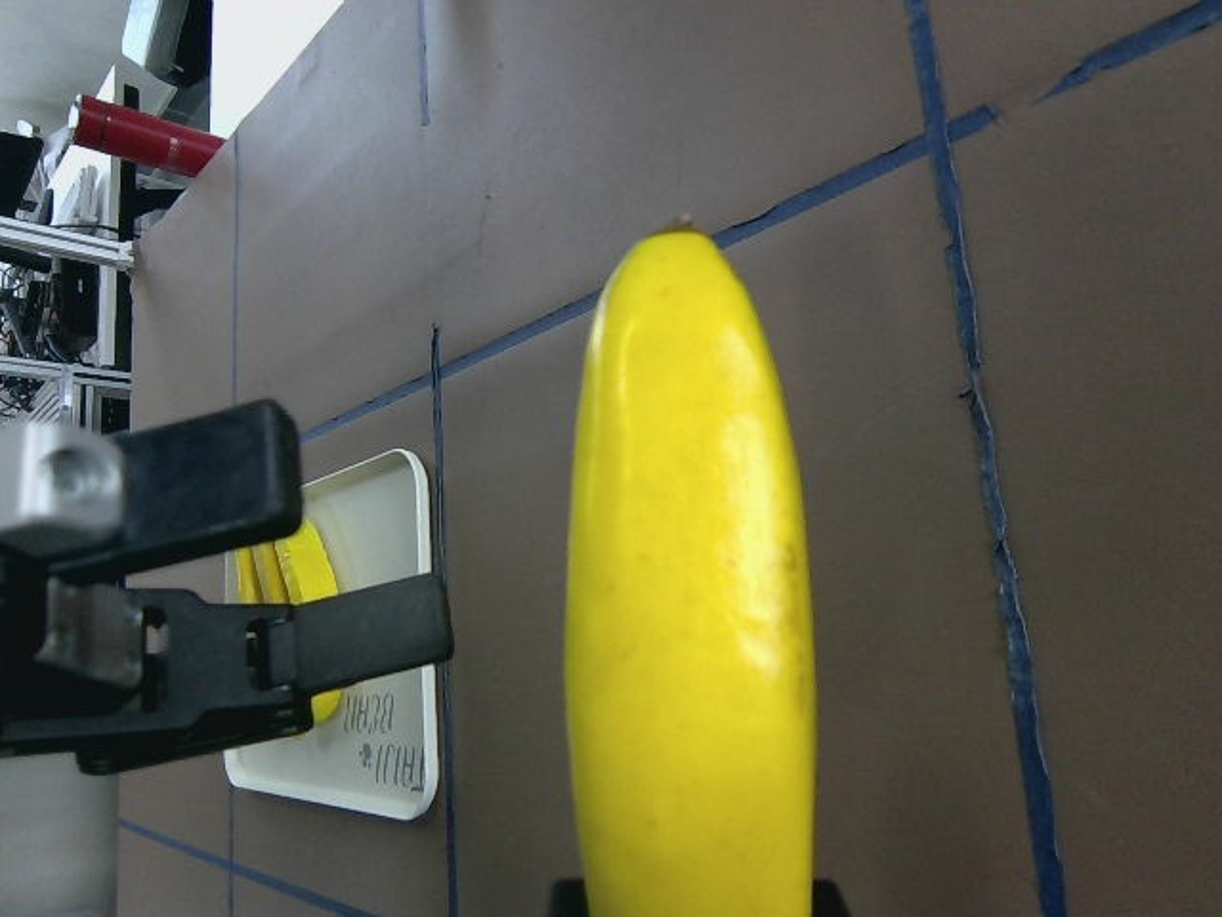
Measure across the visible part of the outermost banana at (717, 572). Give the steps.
Real size ~ 3.6 cm
Edge pixels: (569, 572), (806, 572)
Size in pixels = 806 - 569 = 237 px
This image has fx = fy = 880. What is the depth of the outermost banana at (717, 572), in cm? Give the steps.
Depth = focal length * real size / size in pixels = 880 * 3.6 / 237 = 13.4 cm
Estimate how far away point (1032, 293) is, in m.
0.344
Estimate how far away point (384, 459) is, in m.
0.688
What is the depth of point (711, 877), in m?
0.119
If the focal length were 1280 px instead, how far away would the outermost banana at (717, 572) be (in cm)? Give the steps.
Depth = focal length * real size / size in pixels = 1280 * 3.6 / 237 = 19.4 cm
